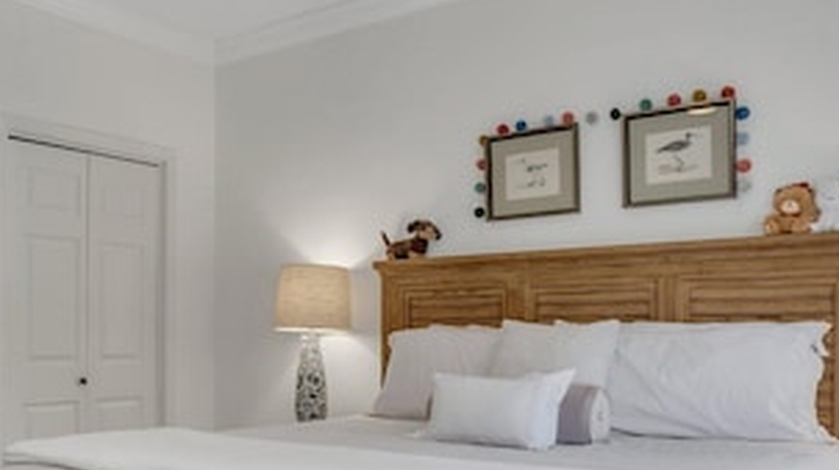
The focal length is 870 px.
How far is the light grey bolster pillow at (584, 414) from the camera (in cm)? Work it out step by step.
Opposite edges: (584, 383), (584, 445)
Physical size ≈ 19.1 cm
Size in the image = 445 − 383 = 62 px
Distance = focal length × physical size / size in the image = 870 × 19.1 / 62 = 268.0 cm
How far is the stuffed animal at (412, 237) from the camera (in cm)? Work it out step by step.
Opposite edges: (383, 246), (441, 231)
Physical size ≈ 27.4 cm
Size in the image = √((441 − 383)² + (246 − 231)²) = 60 px
Distance = focal length × physical size / size in the image = 870 × 27.4 / 60 = 397.3 cm
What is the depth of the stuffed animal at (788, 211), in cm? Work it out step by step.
Opposite edges: (767, 216), (818, 216)
Physical size ≈ 17.8 cm
Size in the image = 818 − 767 = 51 px
Distance = focal length × physical size / size in the image = 870 × 17.8 / 51 = 303.6 cm
